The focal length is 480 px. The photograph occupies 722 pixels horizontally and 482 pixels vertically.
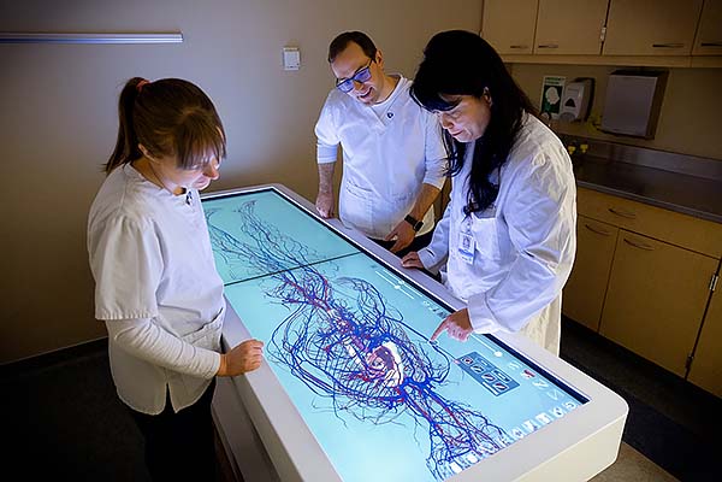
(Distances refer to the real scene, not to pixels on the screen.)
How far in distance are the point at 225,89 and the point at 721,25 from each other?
2.19 metres

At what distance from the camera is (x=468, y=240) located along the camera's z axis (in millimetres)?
1241

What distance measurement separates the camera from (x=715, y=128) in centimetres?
227

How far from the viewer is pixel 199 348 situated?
1001 millimetres

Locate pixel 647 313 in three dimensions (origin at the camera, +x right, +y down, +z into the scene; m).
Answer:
(1.32, 0.34, 2.21)

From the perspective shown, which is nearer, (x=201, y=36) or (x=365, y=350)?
(x=365, y=350)

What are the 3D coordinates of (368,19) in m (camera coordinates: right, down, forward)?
(0.04, -1.23, 2.66)

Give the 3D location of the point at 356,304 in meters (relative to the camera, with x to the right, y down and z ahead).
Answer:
(-0.01, 0.17, 1.25)

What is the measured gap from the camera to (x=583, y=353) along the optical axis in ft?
7.90

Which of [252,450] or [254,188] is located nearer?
[252,450]

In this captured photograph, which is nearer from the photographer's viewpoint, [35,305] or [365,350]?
[365,350]

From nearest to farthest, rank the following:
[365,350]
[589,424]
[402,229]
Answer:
[589,424] → [365,350] → [402,229]

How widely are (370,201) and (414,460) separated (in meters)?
1.19

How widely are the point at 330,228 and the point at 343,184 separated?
1.07 feet

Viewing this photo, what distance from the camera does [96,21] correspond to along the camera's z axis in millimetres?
2049

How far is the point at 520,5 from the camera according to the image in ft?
8.99

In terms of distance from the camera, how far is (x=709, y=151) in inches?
91.4

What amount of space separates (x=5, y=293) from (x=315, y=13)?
2.01m

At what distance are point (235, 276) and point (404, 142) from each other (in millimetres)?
795

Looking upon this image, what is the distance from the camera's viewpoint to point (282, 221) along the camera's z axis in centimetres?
182

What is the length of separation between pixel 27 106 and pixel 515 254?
2063 millimetres

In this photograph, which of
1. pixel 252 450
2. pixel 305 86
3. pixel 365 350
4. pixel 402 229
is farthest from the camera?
pixel 305 86

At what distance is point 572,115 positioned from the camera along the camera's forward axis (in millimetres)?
2779
